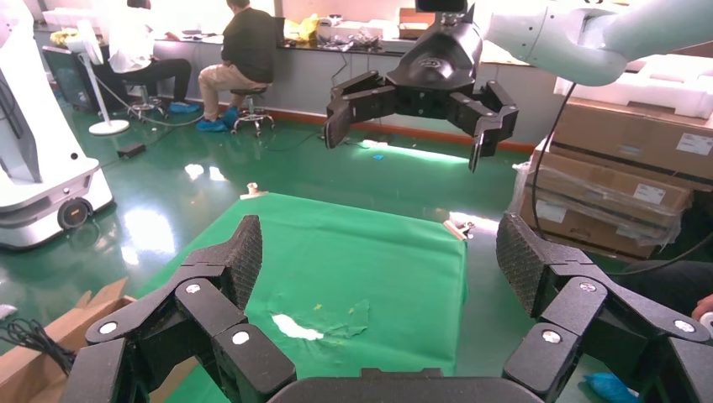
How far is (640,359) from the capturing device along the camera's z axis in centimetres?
9.4

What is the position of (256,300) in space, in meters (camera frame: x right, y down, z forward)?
(-0.188, 0.176, 0.683)

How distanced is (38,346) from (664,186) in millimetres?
1917

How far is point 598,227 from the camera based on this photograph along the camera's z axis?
161.7 centimetres

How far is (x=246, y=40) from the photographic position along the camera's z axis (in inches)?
98.96

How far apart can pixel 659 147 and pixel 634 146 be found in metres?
0.080

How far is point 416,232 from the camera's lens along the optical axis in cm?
88.3

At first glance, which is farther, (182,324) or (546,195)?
(546,195)

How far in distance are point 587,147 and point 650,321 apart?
172.5 cm

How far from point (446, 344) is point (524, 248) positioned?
0.538m

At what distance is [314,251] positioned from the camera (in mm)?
808

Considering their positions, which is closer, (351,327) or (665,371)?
(665,371)

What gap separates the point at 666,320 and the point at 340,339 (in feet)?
1.870

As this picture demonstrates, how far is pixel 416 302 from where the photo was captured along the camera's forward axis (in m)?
0.693

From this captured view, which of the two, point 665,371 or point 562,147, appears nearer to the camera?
point 665,371

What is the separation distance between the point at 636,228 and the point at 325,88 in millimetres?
2241

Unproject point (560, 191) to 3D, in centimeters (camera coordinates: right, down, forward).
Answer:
(90.7, -6.4, 162.7)

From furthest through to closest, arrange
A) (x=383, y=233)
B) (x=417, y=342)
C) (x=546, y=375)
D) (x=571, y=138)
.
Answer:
(x=571, y=138) > (x=383, y=233) > (x=417, y=342) > (x=546, y=375)

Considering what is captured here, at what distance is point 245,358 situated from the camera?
80 millimetres

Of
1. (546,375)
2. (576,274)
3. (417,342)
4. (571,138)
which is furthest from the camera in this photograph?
(571,138)

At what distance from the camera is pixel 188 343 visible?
0.340 ft

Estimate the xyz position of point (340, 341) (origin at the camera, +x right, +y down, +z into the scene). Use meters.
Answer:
(-0.028, 0.228, 0.614)

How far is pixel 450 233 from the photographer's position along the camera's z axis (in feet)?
2.901
